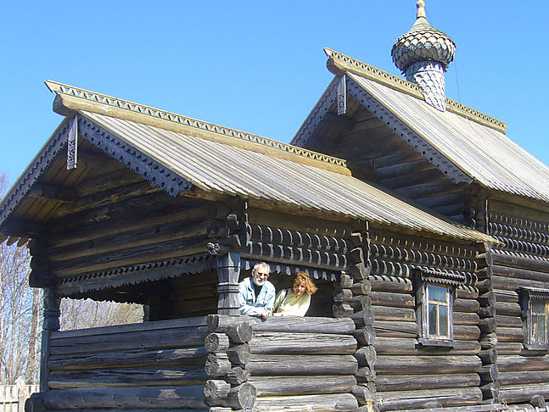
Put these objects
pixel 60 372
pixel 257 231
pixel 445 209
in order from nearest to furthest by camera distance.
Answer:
pixel 257 231
pixel 60 372
pixel 445 209

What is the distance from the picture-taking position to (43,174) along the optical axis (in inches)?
531

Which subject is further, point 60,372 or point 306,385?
point 60,372

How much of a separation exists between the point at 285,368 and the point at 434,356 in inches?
167

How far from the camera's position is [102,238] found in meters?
13.8

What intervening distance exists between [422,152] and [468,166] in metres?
1.02

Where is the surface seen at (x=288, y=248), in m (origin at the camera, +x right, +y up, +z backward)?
(0.21, -0.66, -12.18)

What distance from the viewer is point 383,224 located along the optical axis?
13321 millimetres

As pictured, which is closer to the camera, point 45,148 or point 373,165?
point 45,148

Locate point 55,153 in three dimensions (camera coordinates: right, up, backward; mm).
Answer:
(-3574, 865, -13031)

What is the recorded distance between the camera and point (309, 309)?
1464cm

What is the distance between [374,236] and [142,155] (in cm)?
446

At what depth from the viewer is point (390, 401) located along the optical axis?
13.6 m

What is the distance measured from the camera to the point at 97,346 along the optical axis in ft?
43.9

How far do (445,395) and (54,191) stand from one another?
26.8 feet

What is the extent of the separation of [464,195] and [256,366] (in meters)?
7.32

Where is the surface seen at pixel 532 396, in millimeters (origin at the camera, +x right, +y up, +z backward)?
(5690, -4202, -17188)

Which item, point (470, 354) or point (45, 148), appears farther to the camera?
point (470, 354)

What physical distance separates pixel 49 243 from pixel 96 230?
160 centimetres

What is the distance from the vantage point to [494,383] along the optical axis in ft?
51.9

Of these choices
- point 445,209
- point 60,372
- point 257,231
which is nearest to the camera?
point 257,231

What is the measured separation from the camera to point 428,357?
14.7 metres

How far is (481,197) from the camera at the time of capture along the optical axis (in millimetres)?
16473
